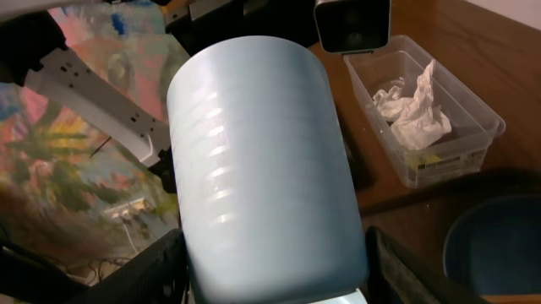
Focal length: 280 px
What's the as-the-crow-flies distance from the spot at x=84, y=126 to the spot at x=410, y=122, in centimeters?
118.0 centimeters
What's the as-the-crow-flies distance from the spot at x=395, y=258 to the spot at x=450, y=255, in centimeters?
31.7 centimeters
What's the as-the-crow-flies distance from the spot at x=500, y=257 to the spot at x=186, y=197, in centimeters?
40.1 centimeters
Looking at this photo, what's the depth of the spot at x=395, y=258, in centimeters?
7.2 centimeters
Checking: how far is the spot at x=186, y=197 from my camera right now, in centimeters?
9.0 centimeters
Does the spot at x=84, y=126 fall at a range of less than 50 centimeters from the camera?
Nope
